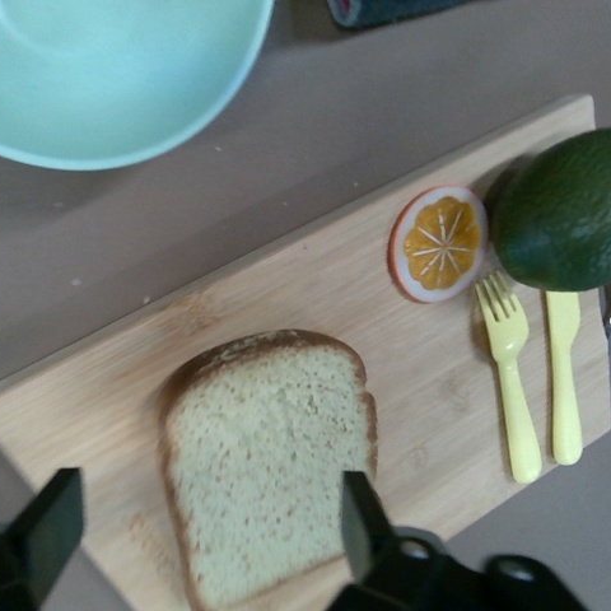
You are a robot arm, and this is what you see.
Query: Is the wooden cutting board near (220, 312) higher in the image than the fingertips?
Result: yes
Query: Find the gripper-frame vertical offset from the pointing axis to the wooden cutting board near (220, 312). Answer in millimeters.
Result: 50 millimetres up
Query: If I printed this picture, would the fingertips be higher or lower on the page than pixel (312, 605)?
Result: higher
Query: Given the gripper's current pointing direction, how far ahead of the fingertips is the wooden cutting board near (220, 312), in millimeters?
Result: approx. 65 millimetres
